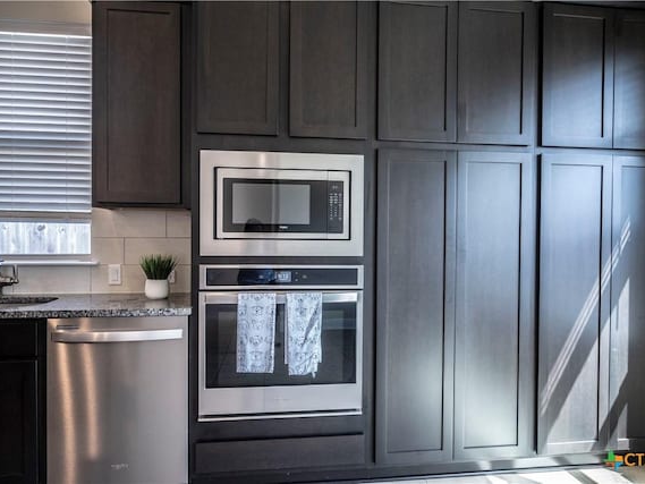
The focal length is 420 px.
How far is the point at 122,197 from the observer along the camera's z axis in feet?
7.61

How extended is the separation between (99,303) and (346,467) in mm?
1570

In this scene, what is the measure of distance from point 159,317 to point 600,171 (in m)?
2.50

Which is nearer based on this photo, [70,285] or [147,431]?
[147,431]

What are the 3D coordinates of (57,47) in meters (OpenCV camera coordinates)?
(-1.61, -1.19, 2.63)

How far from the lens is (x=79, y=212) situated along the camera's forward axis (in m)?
2.66

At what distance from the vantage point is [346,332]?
221 centimetres

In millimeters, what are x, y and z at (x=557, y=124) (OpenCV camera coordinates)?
(1309, -657, 2297)

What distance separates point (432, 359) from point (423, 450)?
0.49 meters

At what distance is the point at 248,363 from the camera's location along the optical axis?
7.02 feet

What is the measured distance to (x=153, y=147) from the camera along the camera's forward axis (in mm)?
2317

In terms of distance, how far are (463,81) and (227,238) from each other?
4.94 feet

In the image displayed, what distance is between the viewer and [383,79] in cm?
220

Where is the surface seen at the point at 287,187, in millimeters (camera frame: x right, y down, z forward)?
(-179, -280, 2170)

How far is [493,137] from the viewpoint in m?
2.26

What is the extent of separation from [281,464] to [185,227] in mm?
1488

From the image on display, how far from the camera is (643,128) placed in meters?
2.34

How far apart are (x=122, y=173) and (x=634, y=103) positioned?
9.49 feet

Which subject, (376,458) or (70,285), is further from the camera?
(70,285)

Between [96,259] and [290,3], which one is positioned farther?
[96,259]

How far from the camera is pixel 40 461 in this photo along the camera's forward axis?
2051mm
